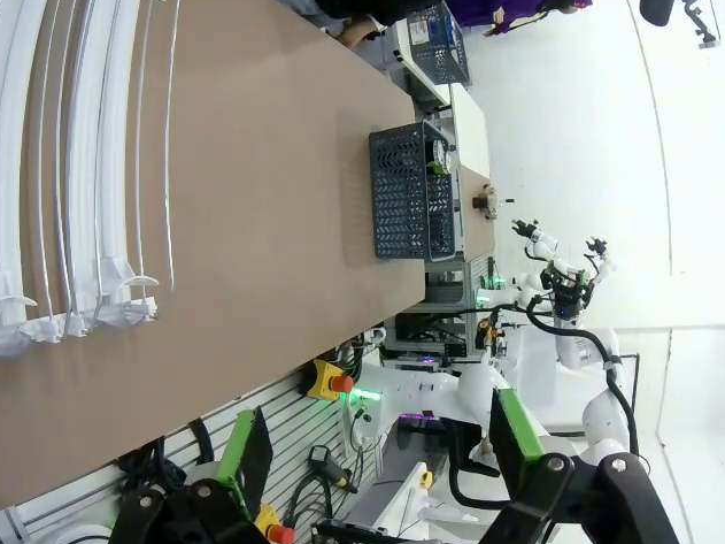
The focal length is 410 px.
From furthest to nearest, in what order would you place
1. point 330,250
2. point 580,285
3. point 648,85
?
point 648,85 → point 580,285 → point 330,250

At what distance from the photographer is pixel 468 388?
2.960 feet

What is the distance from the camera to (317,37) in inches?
27.18

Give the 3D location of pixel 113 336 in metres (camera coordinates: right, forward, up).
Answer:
(-0.242, 0.351, -0.060)

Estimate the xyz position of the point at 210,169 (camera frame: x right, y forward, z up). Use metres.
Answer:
(-0.184, 0.475, 0.126)

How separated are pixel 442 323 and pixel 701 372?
3.47 meters

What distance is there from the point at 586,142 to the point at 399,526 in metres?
4.51

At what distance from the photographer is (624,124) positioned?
3.88m

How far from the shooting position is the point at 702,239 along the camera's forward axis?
11.661ft

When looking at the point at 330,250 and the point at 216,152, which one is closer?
the point at 216,152

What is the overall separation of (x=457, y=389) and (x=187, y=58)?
0.86 m

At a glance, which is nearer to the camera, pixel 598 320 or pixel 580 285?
pixel 580 285

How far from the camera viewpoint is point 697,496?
273.0cm

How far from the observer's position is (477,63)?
458.8 cm

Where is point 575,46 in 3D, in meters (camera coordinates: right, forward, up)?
(2.506, 4.010, 2.721)

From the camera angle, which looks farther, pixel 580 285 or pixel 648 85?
pixel 648 85

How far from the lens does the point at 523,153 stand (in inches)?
175.62

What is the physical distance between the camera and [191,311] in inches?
17.53

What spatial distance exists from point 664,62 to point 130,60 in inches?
214.36

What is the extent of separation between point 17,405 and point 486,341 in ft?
9.78

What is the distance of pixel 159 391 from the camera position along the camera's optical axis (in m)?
0.40

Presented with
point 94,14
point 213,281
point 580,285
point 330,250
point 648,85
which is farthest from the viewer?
point 648,85

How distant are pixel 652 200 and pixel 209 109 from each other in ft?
15.88
